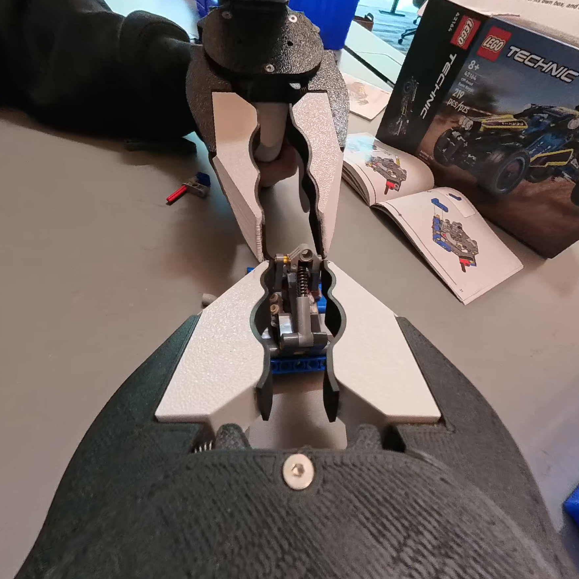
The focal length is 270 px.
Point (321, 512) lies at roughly four centimetres from the camera.
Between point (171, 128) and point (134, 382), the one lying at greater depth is point (171, 128).
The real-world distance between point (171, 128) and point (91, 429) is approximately twenty-nine centimetres.
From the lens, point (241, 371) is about seven centimetres away.
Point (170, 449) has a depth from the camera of six centimetres.
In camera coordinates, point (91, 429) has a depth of six centimetres.
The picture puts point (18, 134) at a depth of twenty-six centimetres.
